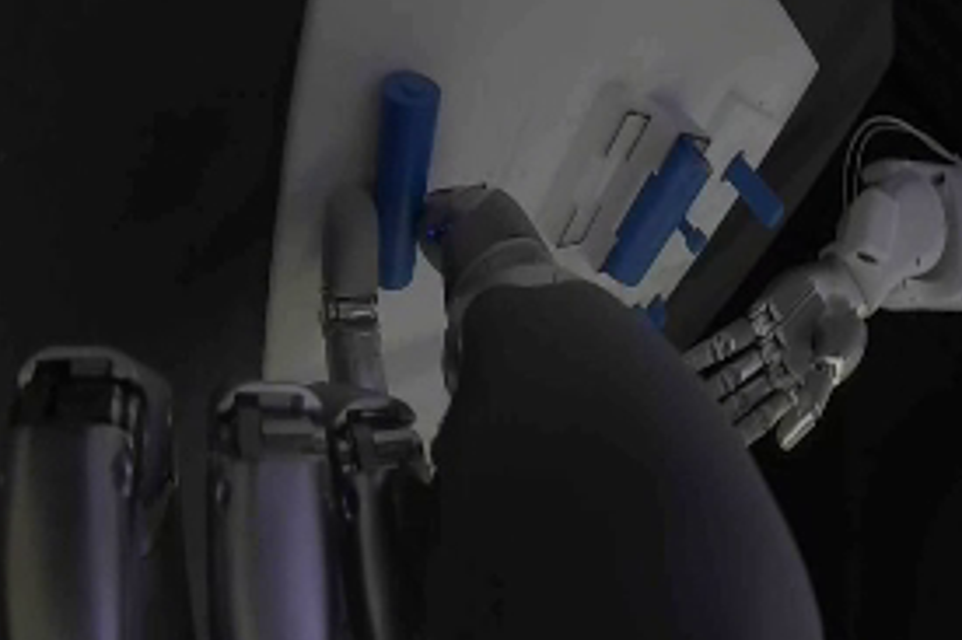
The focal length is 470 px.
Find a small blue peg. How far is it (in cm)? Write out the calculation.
Pixel: (407, 173)
Endpoints: (399, 289), (410, 72)
Apparent span = sqrt((410 - 399)^2 + (289 - 72)^2) = 217 px
True span ≈ 5.3 cm
Depth = focal length * true span / apparent span = 470 * 5.3 / 217 = 11.5 cm
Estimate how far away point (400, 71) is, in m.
0.102
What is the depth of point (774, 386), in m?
0.343
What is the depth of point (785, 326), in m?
0.339
